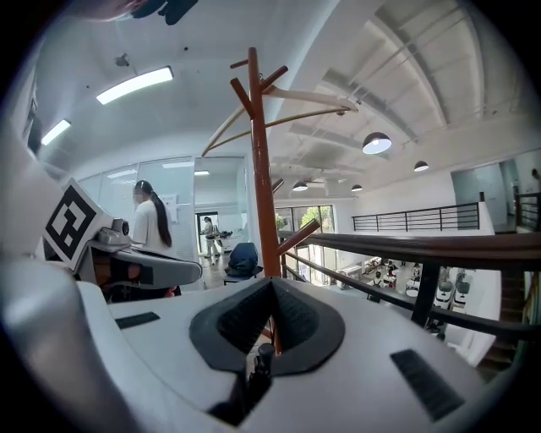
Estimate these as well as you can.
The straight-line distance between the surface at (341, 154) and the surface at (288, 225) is 3.8 m.
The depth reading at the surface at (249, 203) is 2.2 m.
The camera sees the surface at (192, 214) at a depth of 1.9 m.
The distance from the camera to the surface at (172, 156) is 1.8 m.
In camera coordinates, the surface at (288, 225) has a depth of 6.1 m.
